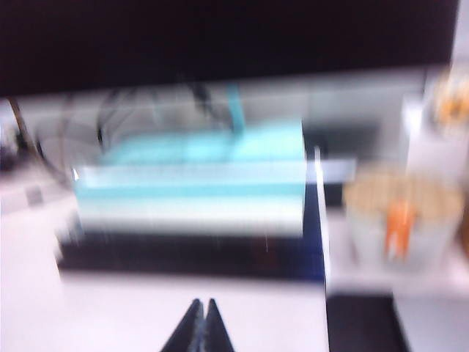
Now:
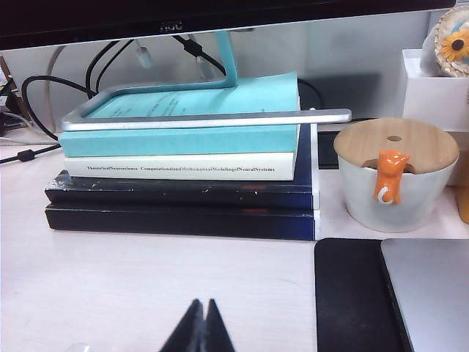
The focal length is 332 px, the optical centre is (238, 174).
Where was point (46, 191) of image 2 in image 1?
[59, 236]
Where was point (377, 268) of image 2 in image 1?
[389, 320]
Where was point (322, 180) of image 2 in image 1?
[330, 224]
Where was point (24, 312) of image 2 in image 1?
out of view
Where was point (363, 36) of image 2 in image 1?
[364, 86]
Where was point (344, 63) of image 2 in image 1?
[346, 110]
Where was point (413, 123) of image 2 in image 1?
[417, 174]
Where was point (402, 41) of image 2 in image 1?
[401, 91]
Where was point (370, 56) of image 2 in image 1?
[370, 104]
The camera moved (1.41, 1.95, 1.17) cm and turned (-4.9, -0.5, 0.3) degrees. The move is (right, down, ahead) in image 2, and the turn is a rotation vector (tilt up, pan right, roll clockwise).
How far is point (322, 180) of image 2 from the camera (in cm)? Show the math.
In image 1: (330, 224)
Lens distortion: small
Corrected for the turn = (330, 224) rotated by (4.9, 0.5, -0.3) degrees = (332, 195)
Shift in y = 195 − 180 = 15 px
Pixels from centre = 195 − 174 = 21 px
Depth = (focal length × move down − pixels from centre × move ahead) ÷ shift = (332 × 1.95 − 21 × 1.17) ÷ 15 = (647.4 − 24.57) ÷ 15 = 622.83 ÷ 15 = 41.5 cm
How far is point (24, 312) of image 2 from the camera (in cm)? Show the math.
In image 1: out of view, so can't triangulate
Depth ≈ 28.2 cm
